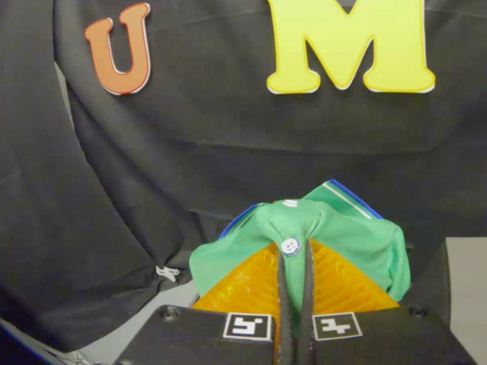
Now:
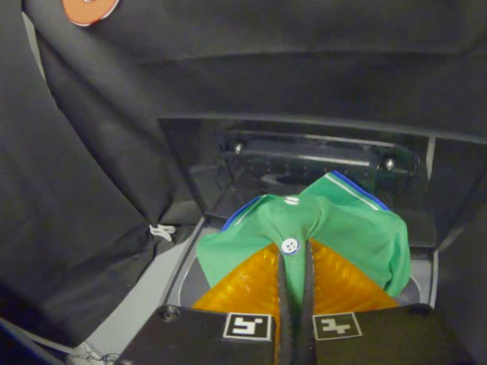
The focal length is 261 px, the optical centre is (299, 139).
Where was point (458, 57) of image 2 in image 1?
[429, 152]
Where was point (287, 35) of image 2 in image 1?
[287, 135]
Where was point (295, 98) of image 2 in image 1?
[292, 182]
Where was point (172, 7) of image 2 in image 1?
[193, 99]
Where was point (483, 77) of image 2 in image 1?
[452, 166]
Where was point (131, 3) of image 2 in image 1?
[157, 86]
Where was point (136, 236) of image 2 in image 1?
[143, 274]
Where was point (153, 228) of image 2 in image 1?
[159, 269]
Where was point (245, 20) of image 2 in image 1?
[254, 120]
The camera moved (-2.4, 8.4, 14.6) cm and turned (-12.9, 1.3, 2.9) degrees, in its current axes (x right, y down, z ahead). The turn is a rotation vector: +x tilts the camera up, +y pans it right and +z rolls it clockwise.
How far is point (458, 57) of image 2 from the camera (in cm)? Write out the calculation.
Same point in image 1: (429, 152)
Lens distortion: too large to triangulate
Depth by eye ≈ 44.3 cm
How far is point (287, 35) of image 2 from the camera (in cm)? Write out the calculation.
Same point in image 1: (287, 135)
Lens distortion: too large to triangulate
Depth by eye ≈ 47.3 cm
